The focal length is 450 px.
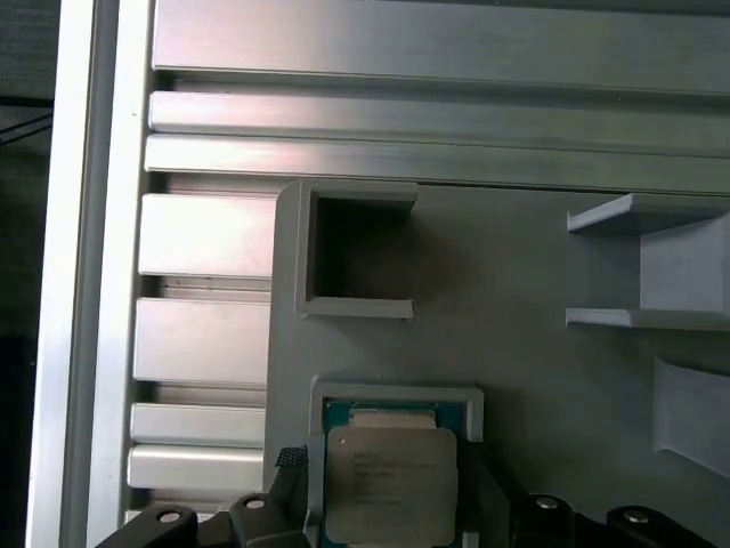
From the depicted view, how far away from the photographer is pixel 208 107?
0.173 m

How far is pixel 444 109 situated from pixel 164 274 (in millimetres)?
124

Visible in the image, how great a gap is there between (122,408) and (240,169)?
0.328 feet

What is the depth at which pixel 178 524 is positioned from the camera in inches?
3.79

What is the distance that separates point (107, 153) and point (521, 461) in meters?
0.194

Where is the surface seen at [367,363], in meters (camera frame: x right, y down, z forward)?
(0.002, 0.030, 0.162)

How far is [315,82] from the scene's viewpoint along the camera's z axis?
0.175 m

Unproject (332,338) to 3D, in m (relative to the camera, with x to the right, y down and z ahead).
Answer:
(-0.011, 0.021, 0.162)

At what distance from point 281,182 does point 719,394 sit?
162mm

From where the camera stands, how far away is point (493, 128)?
0.173 meters

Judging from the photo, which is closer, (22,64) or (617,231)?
(617,231)

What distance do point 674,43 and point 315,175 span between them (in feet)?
0.489

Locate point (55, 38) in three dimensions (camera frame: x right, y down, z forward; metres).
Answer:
(-0.722, -0.565, 1.053)

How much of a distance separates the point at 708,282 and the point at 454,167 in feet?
0.294

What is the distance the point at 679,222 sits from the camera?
140mm

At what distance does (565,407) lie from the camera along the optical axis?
0.162 m

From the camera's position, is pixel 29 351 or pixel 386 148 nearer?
pixel 386 148

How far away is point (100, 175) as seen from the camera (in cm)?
17.4

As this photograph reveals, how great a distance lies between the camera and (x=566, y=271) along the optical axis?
164 mm

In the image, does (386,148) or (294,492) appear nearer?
(294,492)

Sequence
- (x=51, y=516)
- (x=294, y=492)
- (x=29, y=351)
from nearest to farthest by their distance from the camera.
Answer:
1. (x=294, y=492)
2. (x=51, y=516)
3. (x=29, y=351)

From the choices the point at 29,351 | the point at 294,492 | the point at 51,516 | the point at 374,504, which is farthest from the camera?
the point at 29,351

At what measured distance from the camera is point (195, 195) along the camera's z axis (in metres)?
0.172
